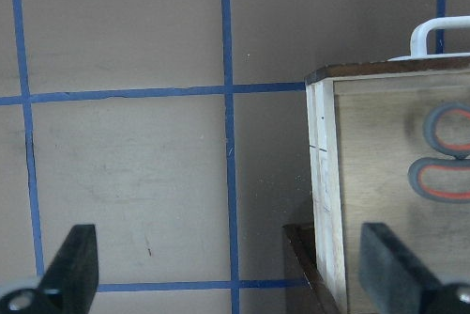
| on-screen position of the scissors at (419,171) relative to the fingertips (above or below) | Above. |
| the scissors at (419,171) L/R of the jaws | Right. |
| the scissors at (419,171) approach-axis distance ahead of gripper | 220 mm. |
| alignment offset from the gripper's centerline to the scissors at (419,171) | Right by 177 mm / down by 51 mm. |
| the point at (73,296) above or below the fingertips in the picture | Below. |
